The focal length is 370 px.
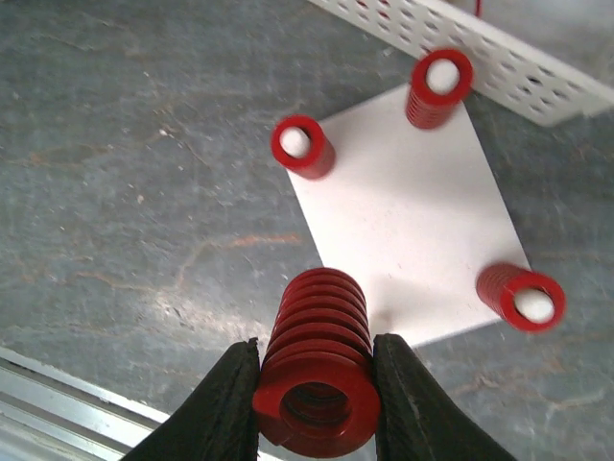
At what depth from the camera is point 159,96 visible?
285mm

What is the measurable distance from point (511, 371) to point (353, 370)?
0.713 feet

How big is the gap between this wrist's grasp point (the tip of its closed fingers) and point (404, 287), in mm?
159

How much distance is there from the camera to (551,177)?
0.772 ft

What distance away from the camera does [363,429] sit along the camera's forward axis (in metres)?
0.082

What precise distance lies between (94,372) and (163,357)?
6.6cm

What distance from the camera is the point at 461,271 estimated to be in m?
0.234

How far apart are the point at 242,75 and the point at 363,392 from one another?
0.249 metres

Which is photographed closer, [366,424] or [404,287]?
[366,424]

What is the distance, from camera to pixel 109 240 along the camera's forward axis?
0.297 meters

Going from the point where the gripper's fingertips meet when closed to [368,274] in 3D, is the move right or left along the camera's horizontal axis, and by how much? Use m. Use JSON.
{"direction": "right", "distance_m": 0.041}

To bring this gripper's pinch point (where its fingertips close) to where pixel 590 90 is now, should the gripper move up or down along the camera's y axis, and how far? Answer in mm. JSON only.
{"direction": "up", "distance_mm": 92}

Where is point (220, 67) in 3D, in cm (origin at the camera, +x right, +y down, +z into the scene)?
(-6.2, -11.9, 27.5)

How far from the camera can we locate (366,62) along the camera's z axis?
0.255m

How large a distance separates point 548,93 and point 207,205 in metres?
0.223

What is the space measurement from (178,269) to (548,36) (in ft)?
0.973

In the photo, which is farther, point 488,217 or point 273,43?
point 273,43

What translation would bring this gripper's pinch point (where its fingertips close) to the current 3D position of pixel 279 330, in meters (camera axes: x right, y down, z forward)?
(-0.007, -0.007, 0.000)

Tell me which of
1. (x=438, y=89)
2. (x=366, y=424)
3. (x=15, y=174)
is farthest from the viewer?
(x=15, y=174)

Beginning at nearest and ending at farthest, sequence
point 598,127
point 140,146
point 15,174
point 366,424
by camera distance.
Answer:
point 366,424 < point 598,127 < point 140,146 < point 15,174

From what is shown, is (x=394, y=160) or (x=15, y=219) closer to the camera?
(x=394, y=160)

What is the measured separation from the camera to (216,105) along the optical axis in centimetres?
27.6

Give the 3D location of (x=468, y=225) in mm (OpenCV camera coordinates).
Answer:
(103, -2, 233)

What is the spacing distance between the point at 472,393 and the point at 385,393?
211 mm

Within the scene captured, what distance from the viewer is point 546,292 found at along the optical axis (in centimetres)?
17.7

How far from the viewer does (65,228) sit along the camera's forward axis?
304 mm

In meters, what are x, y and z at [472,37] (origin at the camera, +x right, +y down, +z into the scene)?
(0.079, -0.090, 0.174)
